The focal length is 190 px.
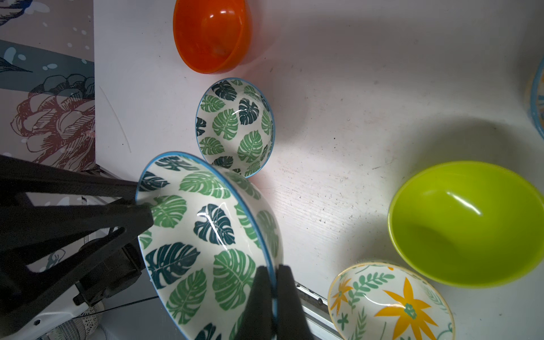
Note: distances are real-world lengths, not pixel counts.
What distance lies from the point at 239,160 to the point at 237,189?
19.7 cm

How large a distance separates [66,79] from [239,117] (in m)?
0.459

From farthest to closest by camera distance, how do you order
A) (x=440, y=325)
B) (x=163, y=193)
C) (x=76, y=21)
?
(x=76, y=21), (x=440, y=325), (x=163, y=193)

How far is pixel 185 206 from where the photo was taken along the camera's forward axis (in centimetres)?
15.1

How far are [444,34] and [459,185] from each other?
14.4 centimetres

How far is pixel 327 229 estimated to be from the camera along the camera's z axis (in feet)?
0.894

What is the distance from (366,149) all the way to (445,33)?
12.9cm

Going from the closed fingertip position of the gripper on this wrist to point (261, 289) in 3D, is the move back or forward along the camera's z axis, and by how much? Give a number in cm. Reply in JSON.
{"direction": "back", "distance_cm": 1.8}

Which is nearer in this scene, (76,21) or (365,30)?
(365,30)

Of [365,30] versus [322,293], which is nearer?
[365,30]

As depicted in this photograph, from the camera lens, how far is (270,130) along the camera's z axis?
252 mm

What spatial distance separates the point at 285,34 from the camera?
0.821 ft

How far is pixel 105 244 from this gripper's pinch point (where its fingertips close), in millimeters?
97

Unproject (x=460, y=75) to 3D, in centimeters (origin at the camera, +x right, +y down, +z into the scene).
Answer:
(19.2, -8.8, 19.3)

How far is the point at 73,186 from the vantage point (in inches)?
4.22

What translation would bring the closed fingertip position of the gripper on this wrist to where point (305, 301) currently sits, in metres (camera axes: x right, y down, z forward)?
(0.054, 0.150, 0.213)

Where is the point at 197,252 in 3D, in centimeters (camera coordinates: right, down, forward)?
(-6.0, 6.3, 15.2)

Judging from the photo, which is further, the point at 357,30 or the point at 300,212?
the point at 300,212

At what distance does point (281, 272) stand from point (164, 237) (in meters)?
0.106

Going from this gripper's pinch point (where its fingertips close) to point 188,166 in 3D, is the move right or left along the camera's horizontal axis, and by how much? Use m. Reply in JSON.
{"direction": "left", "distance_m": 0.055}

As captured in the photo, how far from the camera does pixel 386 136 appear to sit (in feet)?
0.741

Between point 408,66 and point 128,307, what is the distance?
77.7 cm

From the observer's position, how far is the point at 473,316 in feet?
0.733

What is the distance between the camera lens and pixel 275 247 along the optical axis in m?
0.090

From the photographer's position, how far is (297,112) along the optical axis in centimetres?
26.1

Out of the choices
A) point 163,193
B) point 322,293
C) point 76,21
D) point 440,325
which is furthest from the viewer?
point 76,21

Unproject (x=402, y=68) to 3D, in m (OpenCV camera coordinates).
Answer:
(0.144, -0.103, 0.210)
